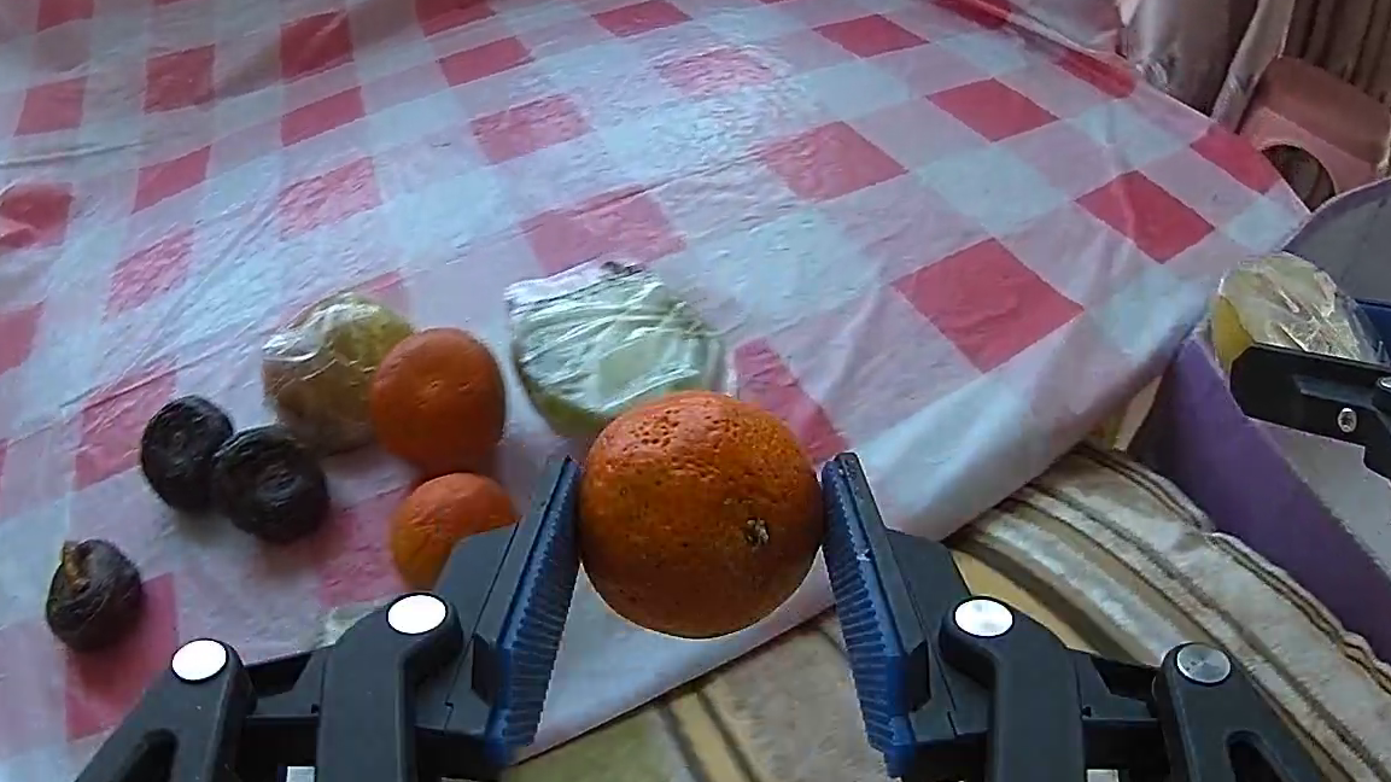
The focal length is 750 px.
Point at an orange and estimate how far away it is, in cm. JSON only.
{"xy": [699, 485], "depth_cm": 10.5}
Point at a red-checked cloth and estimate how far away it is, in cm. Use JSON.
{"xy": [712, 28], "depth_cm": 47.5}
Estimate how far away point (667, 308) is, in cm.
23.2
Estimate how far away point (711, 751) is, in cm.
15.6
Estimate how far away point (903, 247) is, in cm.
29.7
